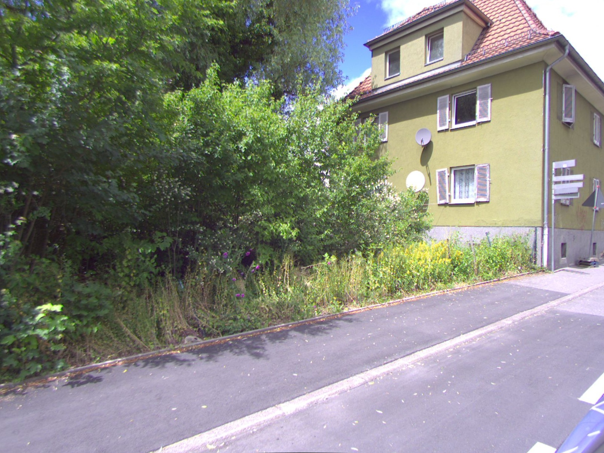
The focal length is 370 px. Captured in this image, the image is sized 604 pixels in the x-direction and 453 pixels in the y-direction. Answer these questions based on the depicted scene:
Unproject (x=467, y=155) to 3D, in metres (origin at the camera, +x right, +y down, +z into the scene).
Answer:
(6.08, -2.50, 13.71)

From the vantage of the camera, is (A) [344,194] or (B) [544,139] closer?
(A) [344,194]

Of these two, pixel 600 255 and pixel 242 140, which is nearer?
pixel 242 140

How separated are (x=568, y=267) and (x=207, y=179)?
13.0 m

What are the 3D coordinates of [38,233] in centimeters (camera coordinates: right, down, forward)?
(-364, 10, 518)

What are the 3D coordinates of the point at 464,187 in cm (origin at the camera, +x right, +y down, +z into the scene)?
(613, -143, 1411)

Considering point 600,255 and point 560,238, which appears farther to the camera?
point 600,255

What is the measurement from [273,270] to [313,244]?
90 centimetres

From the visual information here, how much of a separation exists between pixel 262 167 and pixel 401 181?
35.2ft

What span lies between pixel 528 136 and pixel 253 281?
10.4 meters

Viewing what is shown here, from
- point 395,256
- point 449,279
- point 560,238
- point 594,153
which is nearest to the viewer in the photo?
point 395,256

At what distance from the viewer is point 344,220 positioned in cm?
882

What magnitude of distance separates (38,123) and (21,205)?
114 centimetres

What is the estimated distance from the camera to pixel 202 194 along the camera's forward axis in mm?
6390

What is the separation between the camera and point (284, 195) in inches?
277

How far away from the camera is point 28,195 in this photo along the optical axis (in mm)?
4408

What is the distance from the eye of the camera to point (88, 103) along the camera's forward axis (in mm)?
3643

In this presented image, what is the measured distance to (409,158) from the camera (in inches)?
615

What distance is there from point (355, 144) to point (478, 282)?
4509 millimetres

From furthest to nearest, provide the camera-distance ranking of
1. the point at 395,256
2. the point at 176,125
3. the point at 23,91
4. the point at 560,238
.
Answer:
the point at 560,238, the point at 395,256, the point at 176,125, the point at 23,91

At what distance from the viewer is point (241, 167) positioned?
6.73m

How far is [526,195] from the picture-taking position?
40.0 ft

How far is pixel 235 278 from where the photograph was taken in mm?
6262
